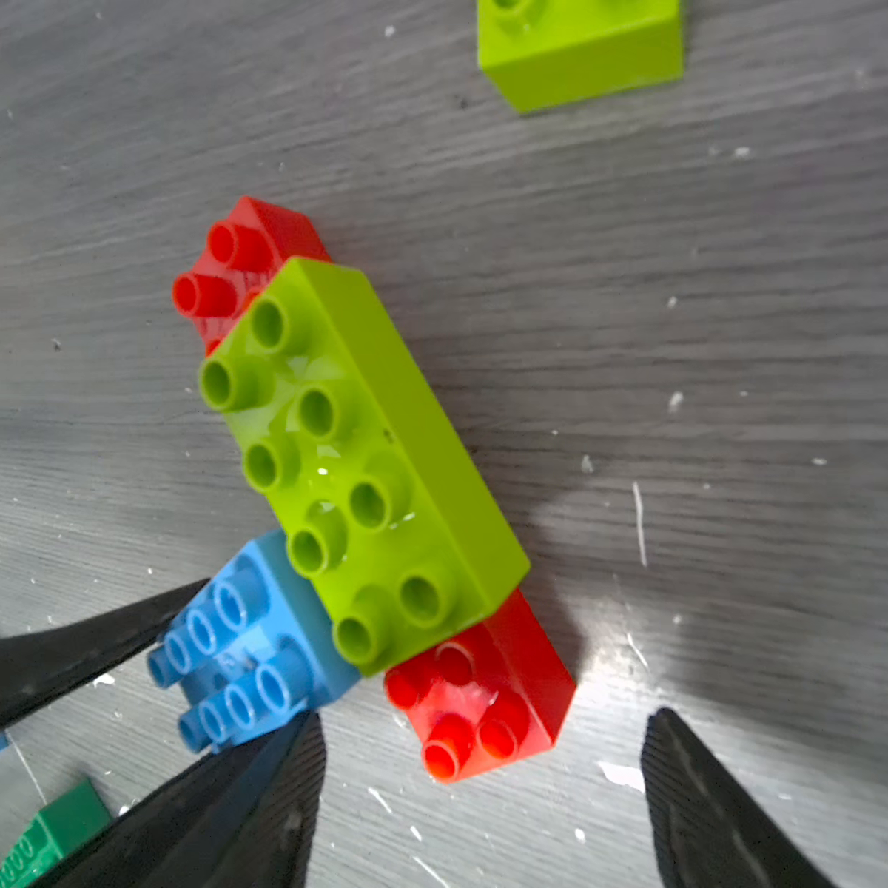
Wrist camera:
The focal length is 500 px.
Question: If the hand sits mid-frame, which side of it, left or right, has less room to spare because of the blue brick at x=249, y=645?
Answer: Left

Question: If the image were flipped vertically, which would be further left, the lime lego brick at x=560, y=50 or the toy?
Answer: The toy

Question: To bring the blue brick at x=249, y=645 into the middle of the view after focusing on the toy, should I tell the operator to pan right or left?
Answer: Left

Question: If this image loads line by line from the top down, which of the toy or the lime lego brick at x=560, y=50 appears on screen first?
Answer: The lime lego brick

